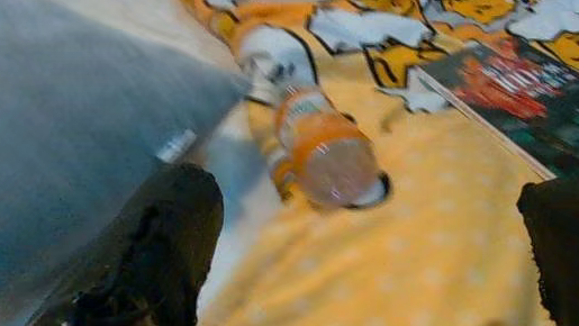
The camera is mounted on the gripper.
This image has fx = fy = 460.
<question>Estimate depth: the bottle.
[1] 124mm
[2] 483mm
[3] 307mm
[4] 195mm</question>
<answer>3</answer>
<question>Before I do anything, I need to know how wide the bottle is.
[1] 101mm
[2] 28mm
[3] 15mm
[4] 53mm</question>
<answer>4</answer>
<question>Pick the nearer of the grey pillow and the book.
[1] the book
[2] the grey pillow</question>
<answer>2</answer>
